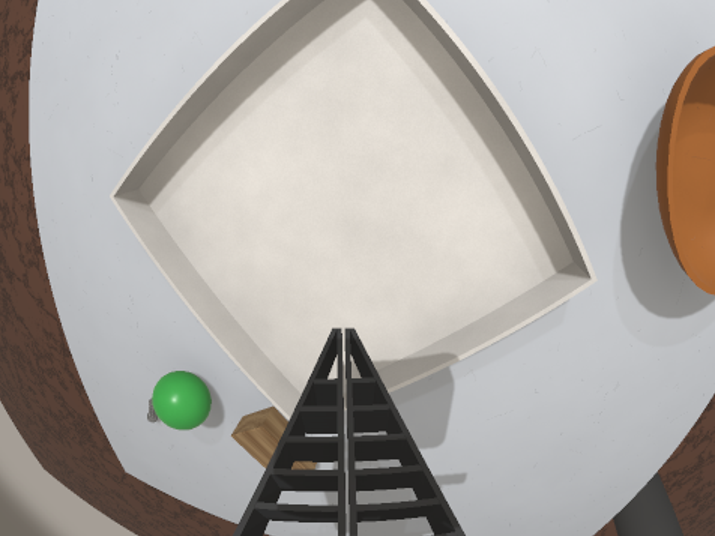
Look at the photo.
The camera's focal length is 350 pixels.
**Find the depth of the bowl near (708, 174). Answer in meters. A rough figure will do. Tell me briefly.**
That's 0.11 m.

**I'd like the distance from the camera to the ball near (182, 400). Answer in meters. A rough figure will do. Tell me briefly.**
That's 0.18 m.

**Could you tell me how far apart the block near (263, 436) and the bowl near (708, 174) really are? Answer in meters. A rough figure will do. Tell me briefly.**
I get 0.29 m.

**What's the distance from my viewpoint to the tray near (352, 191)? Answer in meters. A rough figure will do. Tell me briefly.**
It's roughly 0.15 m from the lens.

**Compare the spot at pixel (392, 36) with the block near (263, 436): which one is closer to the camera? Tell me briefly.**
Closer: the spot at pixel (392, 36)

